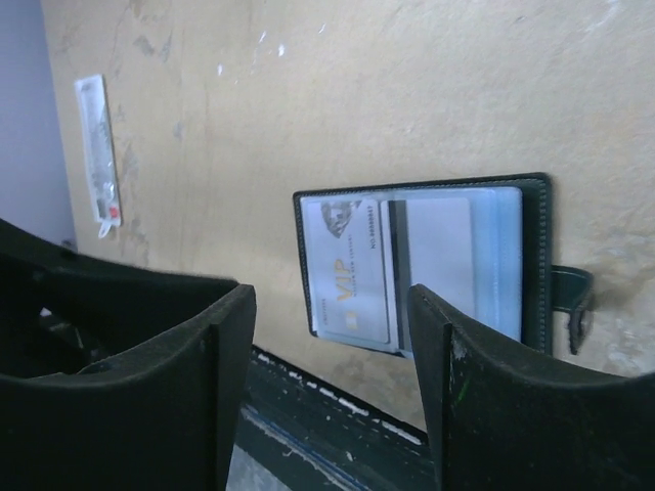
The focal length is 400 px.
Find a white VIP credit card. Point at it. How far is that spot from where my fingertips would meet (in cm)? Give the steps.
Where the fingertips would meet: pixel (331, 293), depth: about 15.0 cm
White VIP credit card: pixel (344, 244), depth: about 24.7 cm
Ahead = object depth - fingertip depth = 24.7 - 15.0 = 9.7 cm
Right of the fingertips: about 0.7 cm
Down from the fingertips: about -2.0 cm
Total distance = sqrt(ahead^2 + right^2 + down^2) = sqrt(9.7^2 + 0.7^2 + (-2.0)^2) = 9.9 cm
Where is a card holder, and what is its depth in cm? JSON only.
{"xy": [472, 239], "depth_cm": 18.8}
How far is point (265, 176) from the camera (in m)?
0.299
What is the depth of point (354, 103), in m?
0.236
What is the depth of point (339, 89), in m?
0.241
